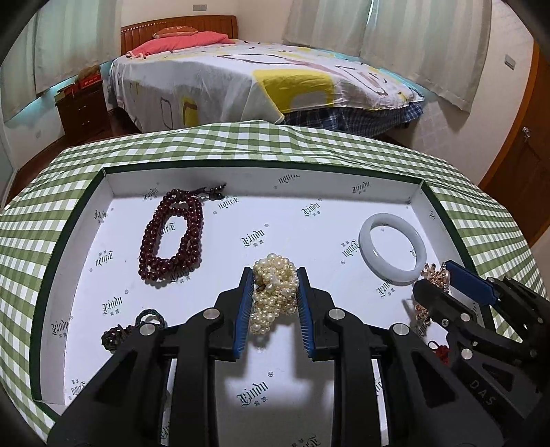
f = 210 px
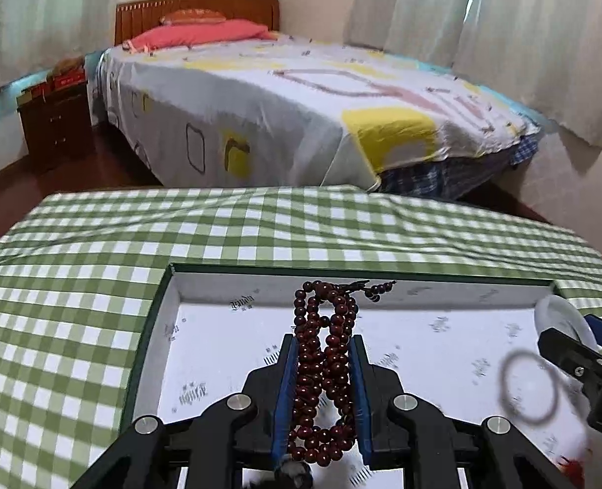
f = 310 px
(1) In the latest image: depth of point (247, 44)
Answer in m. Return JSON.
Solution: {"value_m": 1.309}
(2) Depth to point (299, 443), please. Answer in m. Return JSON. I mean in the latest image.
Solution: {"value_m": 0.097}
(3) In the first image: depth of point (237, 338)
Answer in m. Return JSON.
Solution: {"value_m": 0.066}
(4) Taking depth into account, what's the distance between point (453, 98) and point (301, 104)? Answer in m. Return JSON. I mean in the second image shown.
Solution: {"value_m": 0.706}
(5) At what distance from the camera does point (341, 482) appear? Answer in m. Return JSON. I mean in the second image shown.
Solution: {"value_m": 0.125}
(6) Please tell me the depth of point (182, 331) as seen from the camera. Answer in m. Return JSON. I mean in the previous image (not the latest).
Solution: {"value_m": 0.062}
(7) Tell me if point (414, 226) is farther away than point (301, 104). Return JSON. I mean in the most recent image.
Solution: {"value": false}
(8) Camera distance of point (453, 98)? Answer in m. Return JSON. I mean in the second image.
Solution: {"value_m": 0.816}
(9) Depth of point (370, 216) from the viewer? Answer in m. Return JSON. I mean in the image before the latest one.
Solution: {"value_m": 0.175}
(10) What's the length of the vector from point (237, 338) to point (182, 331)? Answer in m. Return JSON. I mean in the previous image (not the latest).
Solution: {"value_m": 0.020}
